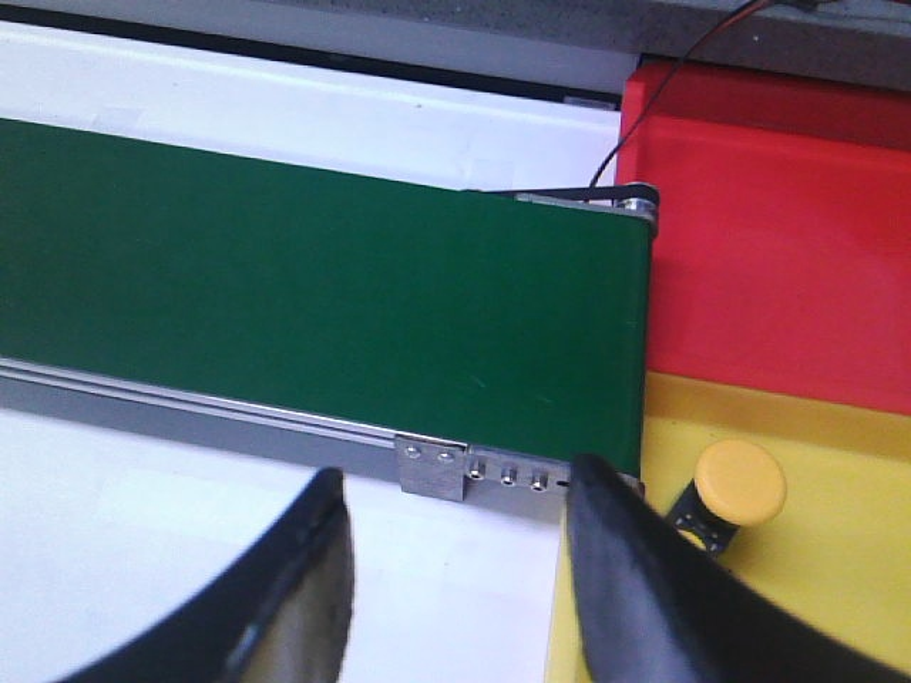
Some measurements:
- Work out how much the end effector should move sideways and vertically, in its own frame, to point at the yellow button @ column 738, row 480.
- 11.8 cm to the right and 9.7 cm down.
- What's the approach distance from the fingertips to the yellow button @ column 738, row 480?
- Around 16.2 cm.
